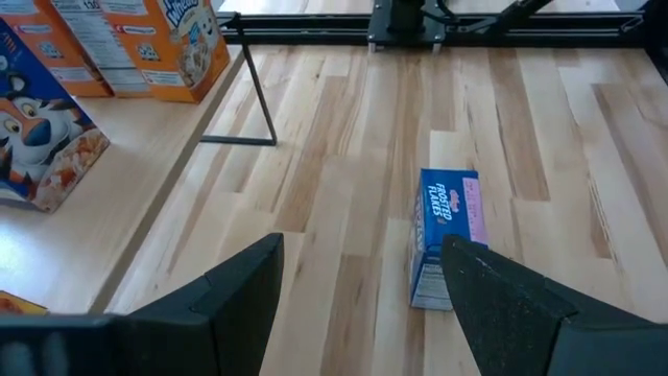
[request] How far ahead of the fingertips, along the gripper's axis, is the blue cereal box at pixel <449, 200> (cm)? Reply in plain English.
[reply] The blue cereal box at pixel <449, 200> lies ahead of the gripper tips, along the gripper axis, by 12.7 cm.
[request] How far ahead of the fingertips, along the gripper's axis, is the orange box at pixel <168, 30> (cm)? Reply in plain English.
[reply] The orange box at pixel <168, 30> lies ahead of the gripper tips, along the gripper axis, by 17.7 cm.
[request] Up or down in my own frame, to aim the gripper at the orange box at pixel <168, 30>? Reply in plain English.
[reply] In the gripper's own frame, the vertical direction toward the orange box at pixel <168, 30> is up.
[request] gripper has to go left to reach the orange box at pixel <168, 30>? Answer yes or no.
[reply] Yes
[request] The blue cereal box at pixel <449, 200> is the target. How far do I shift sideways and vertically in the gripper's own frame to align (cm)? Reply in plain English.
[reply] Aligning the claw with the blue cereal box at pixel <449, 200> in the end effector's frame takes 7.0 cm right and 3.3 cm down.
